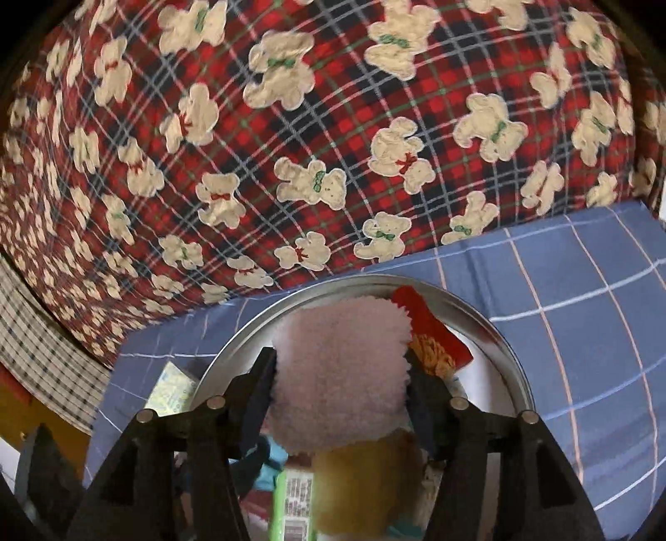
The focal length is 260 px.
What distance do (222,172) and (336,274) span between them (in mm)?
192

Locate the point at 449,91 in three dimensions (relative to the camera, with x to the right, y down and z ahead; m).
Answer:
(0.096, -0.165, 0.153)

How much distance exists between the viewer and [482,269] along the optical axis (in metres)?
0.234

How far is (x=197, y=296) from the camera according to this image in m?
0.381

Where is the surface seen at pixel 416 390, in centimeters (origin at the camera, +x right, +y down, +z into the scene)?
(3.0, 3.8, 8.5)

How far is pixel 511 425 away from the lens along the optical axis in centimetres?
6.4

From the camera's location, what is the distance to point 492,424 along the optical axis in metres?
0.067

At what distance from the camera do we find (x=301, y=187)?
0.242 meters

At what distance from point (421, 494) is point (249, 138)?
29.2 cm

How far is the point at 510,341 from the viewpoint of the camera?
0.579ft

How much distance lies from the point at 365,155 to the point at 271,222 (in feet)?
0.414

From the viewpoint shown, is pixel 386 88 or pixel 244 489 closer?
pixel 244 489

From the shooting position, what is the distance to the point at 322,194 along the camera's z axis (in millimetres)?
249

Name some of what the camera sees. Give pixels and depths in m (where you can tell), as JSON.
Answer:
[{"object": "red packet", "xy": [433, 329], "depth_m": 0.137}, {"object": "fluffy pink cloth", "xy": [339, 383], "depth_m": 0.098}, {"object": "blue checked sheet", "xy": [583, 300]}]

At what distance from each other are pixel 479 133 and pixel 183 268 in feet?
1.308

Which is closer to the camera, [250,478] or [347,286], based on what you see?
[250,478]

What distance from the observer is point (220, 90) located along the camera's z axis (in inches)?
6.11

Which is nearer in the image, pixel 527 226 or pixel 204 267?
pixel 527 226
